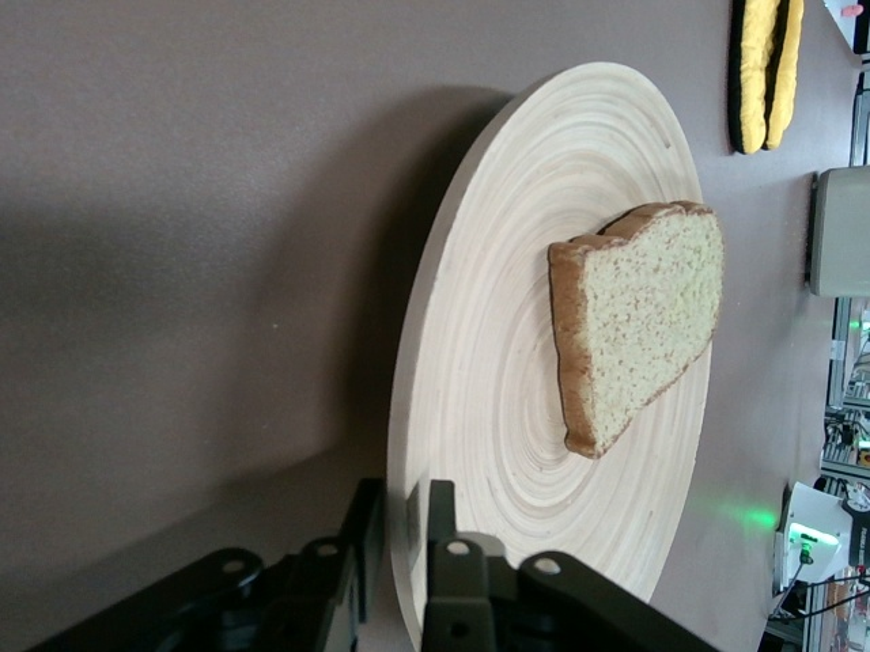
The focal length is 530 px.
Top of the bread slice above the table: 5.7 cm
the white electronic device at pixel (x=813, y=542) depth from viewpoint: 104.9 cm
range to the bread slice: 27.7 cm
